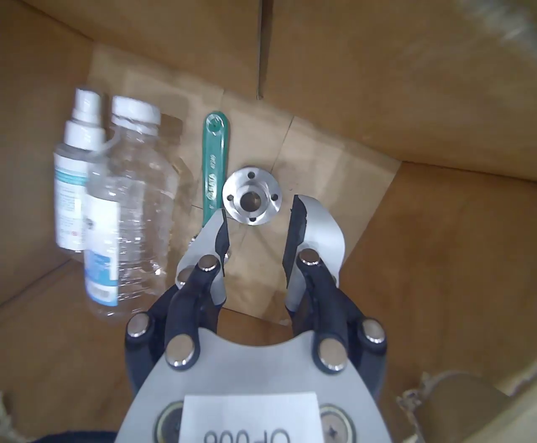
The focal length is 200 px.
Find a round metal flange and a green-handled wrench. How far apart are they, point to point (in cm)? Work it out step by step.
Round metal flange: pixel (252, 197), depth ~ 18.4 cm
Green-handled wrench: pixel (214, 160), depth ~ 17.5 cm
Difference in the image plane ~ 4.6 cm
Depth difference = 18.4 - 17.5 = 0.9 cm
Total distance = sqrt(difference in the image plane**2 + depth difference**2) = sqrt(4.6**2 + 0.9**2) = 4.7 cm
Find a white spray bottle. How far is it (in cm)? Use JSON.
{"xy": [78, 168], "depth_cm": 15.1}
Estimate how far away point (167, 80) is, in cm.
16.1
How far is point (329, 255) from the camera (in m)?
0.088
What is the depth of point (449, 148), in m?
0.095
